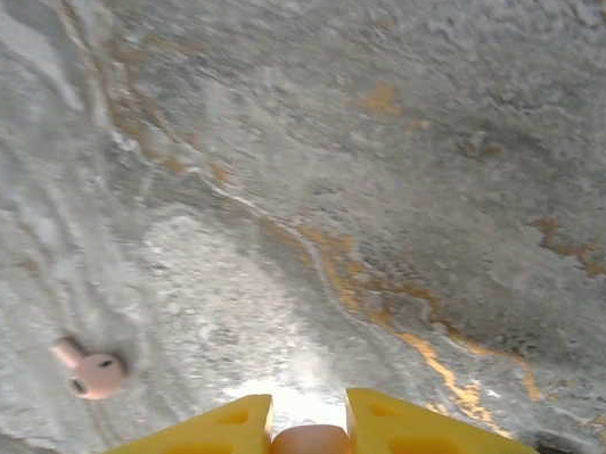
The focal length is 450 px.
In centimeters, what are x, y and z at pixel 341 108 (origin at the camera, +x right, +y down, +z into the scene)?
(0.9, -2.9, 10.9)

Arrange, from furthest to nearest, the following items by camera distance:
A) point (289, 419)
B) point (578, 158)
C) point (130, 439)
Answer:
1. point (130, 439)
2. point (289, 419)
3. point (578, 158)

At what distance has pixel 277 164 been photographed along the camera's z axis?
0.118 m

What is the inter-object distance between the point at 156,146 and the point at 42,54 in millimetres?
53

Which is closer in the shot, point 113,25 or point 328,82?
point 328,82

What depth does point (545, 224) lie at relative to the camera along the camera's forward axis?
9.6 centimetres

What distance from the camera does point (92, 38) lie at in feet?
0.444

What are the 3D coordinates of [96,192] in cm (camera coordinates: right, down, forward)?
(-6.7, -1.1, 14.5)

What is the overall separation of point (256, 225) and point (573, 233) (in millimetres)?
76

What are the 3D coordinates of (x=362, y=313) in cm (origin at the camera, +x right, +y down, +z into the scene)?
(1.6, 2.3, 11.5)

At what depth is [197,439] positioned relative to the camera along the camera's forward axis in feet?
0.228

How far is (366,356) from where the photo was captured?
11.7cm

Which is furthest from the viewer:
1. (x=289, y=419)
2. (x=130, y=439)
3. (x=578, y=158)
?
(x=130, y=439)

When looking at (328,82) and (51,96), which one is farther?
(51,96)

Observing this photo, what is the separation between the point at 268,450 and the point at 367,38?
9.1 cm

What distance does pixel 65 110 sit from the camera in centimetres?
14.5

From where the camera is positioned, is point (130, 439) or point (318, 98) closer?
point (318, 98)

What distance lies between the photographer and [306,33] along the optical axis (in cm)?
11.0

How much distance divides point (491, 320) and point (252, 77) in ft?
0.278

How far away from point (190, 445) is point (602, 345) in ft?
0.286

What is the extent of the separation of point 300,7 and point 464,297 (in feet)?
0.263

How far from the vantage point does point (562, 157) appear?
0.092m

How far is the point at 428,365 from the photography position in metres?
0.111
